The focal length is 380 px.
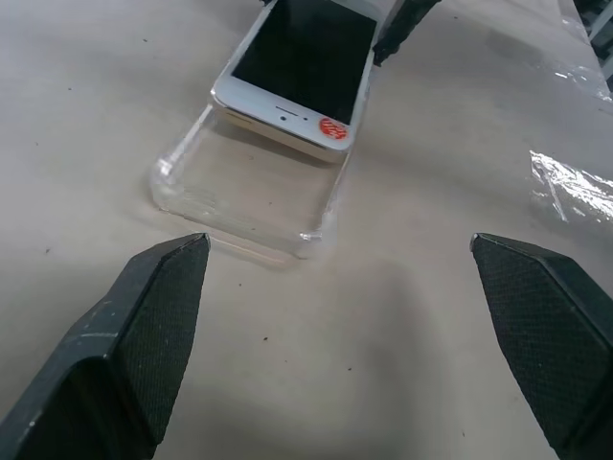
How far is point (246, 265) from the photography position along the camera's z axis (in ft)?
0.376

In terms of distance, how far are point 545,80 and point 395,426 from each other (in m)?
0.242

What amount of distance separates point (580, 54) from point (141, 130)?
0.319 metres

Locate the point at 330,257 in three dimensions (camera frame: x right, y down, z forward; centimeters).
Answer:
(0.8, 0.9, 12.3)

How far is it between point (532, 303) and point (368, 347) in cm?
4.8

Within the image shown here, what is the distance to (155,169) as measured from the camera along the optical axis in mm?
124

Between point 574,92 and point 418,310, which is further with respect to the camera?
point 574,92

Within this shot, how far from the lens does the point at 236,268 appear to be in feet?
0.372

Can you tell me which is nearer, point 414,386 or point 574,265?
point 574,265

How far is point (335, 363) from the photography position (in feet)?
0.343

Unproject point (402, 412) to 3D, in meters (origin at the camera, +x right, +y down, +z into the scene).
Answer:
(0.026, 0.049, 0.100)

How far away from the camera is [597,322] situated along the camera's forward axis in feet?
0.194

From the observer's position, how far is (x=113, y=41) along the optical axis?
0.155 metres

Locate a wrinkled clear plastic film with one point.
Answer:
(574, 183)

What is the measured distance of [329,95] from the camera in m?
0.152

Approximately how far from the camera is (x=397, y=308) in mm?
117
